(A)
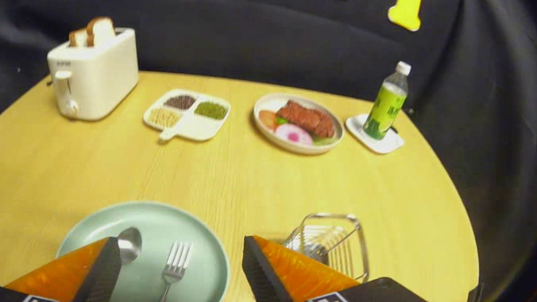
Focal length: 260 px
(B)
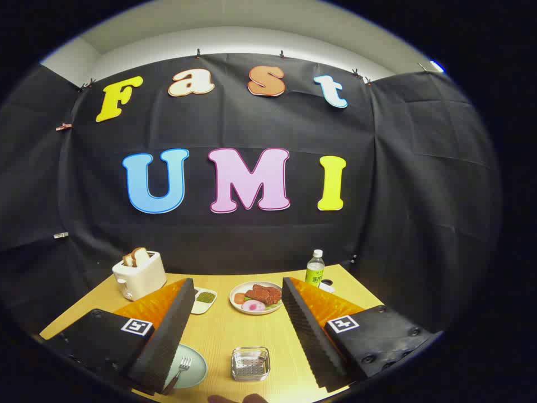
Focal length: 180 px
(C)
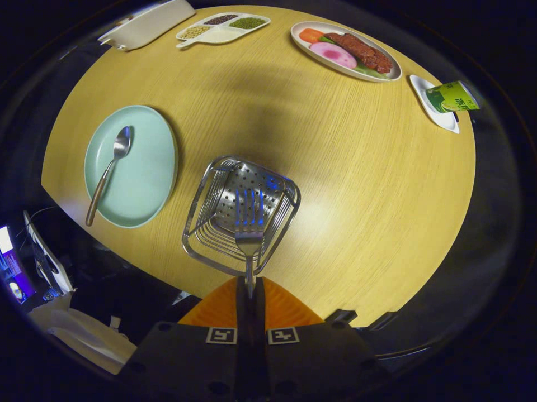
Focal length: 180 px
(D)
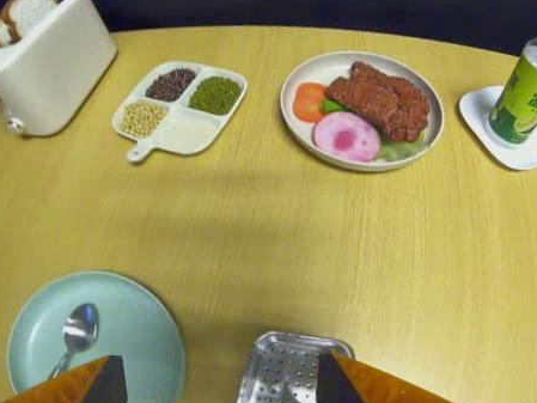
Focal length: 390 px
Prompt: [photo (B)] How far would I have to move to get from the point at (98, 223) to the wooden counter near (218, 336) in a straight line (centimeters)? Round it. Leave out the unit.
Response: 86

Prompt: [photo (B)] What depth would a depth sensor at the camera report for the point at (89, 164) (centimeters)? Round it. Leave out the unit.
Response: 59

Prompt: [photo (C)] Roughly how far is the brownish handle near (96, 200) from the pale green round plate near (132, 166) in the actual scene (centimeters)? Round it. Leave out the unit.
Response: 10

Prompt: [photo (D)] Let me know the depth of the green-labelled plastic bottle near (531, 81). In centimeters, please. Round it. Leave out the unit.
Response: 32

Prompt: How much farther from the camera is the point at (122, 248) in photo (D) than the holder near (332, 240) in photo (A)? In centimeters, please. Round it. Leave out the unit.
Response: 5

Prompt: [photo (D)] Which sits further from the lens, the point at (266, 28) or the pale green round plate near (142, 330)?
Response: point at (266, 28)

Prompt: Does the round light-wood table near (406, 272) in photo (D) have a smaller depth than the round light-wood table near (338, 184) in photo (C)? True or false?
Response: False

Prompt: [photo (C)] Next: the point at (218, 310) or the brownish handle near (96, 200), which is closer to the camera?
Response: point at (218, 310)

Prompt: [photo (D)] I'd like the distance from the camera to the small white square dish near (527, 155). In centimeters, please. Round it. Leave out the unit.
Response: 41

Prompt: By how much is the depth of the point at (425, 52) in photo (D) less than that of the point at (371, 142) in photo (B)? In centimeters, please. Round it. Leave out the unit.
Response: 37

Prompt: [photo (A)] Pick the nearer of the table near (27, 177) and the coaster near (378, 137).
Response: table

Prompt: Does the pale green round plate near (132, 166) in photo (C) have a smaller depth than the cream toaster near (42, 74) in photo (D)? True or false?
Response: True

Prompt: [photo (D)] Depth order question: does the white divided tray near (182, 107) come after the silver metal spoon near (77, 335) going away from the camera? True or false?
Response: True

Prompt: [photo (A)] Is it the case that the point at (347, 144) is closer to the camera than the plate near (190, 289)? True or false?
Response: False

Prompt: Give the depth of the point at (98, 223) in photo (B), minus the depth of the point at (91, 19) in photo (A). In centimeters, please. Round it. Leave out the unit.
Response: 12

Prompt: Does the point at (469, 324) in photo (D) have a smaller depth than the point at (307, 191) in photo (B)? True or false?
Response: True

